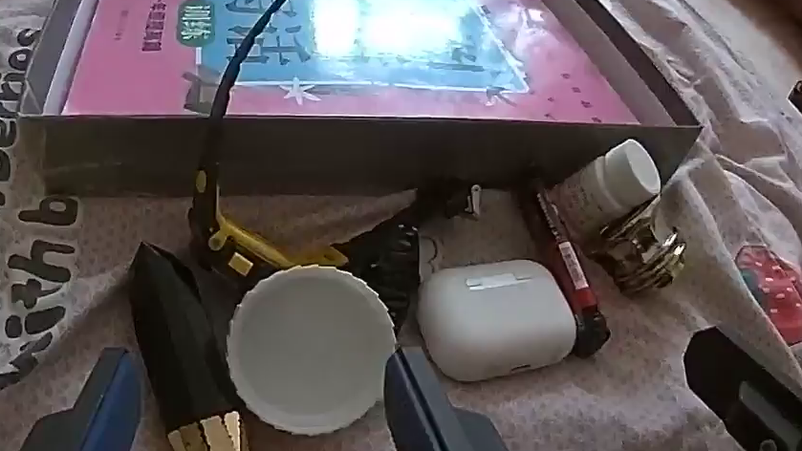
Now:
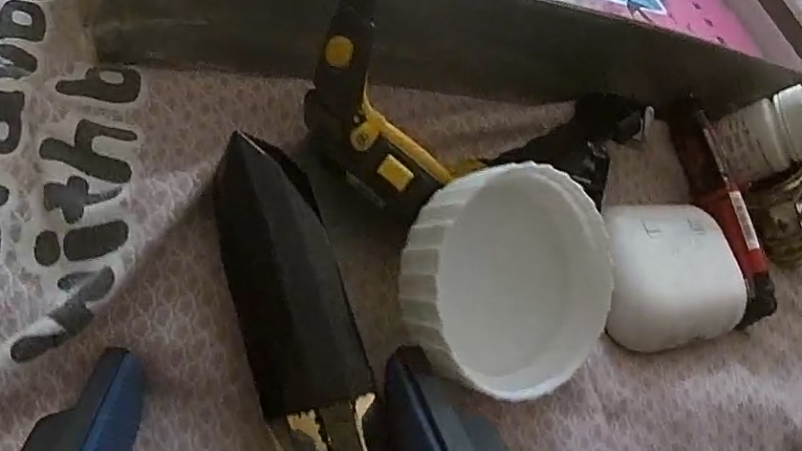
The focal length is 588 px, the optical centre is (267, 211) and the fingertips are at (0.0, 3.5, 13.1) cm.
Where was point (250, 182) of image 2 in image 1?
[151, 277]
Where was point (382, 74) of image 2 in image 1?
[257, 187]
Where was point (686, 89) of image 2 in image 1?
[527, 160]
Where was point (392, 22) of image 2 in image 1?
[257, 149]
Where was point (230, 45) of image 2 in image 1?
[144, 176]
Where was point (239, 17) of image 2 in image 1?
[148, 157]
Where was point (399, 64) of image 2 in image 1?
[269, 178]
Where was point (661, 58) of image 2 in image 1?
[499, 140]
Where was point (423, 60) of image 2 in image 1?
[288, 172]
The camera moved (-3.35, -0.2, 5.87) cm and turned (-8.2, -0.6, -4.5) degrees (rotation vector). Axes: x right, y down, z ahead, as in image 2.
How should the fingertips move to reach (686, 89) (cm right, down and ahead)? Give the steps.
In image 1: (527, 160)
Lens distortion: too large to triangulate
Estimated depth ≈ 16.2 cm
Right of the camera ≈ 14.5 cm
Down from the camera ≈ -4.2 cm
Offset = (right, down, depth) - fingertips = (14.5, -4.2, 16.2) - (0.0, 3.5, 13.1) = (14.5, -7.7, 3.1) cm
Is that point where the fingertips would close? no
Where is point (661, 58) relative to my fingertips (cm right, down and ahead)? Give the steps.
In image 1: (499, 140)
Lens distortion: too large to triangulate
Estimated depth ≈ 15.1 cm
Right of the camera ≈ 12.5 cm
Down from the camera ≈ -4.8 cm
Offset = (right, down, depth) - fingertips = (12.5, -4.8, 15.1) - (0.0, 3.5, 13.1) = (12.5, -8.3, 2.0) cm
Is that point where the fingertips would close? no
